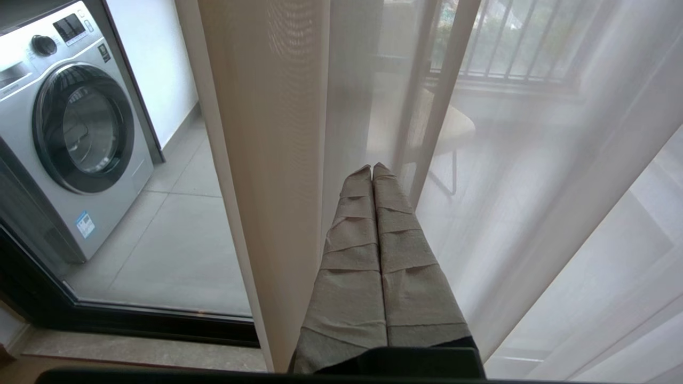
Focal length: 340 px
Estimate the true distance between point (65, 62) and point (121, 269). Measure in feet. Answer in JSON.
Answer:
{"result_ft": 2.5}
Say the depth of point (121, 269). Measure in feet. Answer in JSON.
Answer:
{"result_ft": 4.5}
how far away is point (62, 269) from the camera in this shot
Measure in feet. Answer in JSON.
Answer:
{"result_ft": 4.1}
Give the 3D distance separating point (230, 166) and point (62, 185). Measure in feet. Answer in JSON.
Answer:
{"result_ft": 3.7}
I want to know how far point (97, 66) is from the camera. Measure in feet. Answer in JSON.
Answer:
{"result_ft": 4.1}
